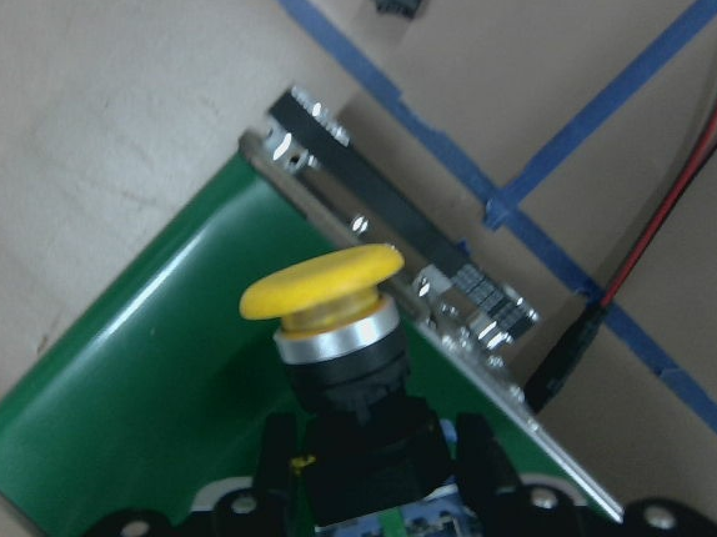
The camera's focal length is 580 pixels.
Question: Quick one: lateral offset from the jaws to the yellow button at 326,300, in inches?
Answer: Roughly 0.5 in left for the yellow button at 326,300.

